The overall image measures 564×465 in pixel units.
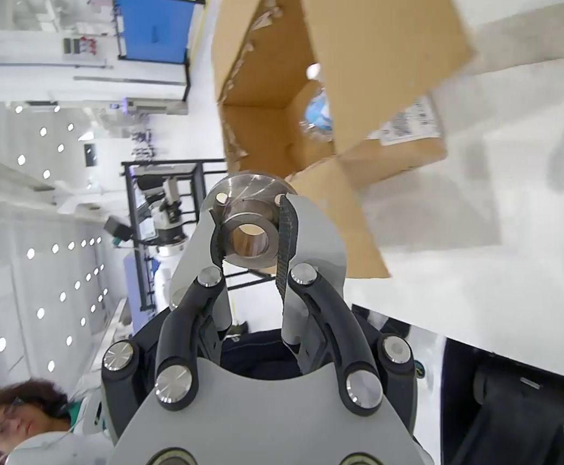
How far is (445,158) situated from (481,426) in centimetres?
72.5

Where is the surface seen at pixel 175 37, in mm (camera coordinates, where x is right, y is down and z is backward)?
(-1697, -3007, -3671)

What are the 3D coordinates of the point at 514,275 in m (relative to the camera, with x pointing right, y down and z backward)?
(0.218, 0.043, -0.244)

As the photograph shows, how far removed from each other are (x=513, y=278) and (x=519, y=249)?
0.029m

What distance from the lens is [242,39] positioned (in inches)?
13.33

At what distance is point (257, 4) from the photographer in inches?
11.31

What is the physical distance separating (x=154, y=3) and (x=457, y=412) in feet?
15.339

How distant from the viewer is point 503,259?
25.0 centimetres

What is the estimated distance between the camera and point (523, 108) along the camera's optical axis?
0.211m

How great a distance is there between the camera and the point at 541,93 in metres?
0.197

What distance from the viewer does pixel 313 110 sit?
1.251 feet

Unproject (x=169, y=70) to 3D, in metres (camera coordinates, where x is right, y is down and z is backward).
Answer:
(-2.024, -2.796, -4.212)

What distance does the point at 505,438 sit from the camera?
58.5 cm

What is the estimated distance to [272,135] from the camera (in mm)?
528

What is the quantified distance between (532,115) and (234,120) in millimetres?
445

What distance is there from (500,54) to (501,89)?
0.032 metres

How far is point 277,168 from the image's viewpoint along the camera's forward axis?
1.711 ft
